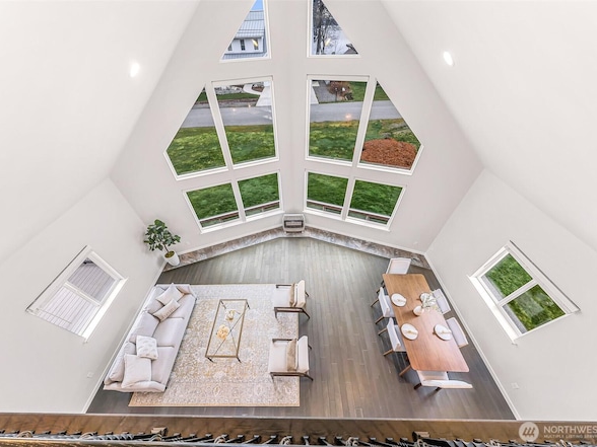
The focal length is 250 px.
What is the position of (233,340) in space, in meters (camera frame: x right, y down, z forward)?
(-1.24, 2.19, 4.69)

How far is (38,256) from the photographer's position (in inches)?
133

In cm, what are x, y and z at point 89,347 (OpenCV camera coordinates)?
(-352, 208, 413)

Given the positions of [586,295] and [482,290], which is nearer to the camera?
[586,295]

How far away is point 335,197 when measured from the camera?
22.3 feet

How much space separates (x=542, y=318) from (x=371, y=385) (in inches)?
108

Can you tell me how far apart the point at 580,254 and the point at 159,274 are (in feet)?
24.6

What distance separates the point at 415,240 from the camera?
6.42m

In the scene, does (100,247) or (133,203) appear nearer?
(100,247)

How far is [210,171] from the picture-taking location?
5837mm

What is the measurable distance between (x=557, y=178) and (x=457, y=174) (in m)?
2.49

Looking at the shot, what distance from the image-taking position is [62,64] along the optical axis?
6.28 ft

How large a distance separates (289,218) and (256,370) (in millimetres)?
3797

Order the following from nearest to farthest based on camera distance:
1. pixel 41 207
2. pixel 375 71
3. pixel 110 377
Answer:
pixel 41 207, pixel 110 377, pixel 375 71

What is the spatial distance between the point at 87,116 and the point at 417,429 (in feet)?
12.8

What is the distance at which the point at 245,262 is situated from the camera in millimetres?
6483

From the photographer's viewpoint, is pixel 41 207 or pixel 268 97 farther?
pixel 268 97

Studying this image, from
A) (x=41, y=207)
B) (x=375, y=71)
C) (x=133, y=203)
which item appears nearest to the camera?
(x=41, y=207)

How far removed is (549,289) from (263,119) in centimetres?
566

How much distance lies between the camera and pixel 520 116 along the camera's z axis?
2.48m

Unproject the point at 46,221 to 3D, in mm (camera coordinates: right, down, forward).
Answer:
(-3514, -29, 3384)

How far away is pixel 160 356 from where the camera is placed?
4.28m

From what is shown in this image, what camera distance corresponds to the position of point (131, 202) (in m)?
5.37
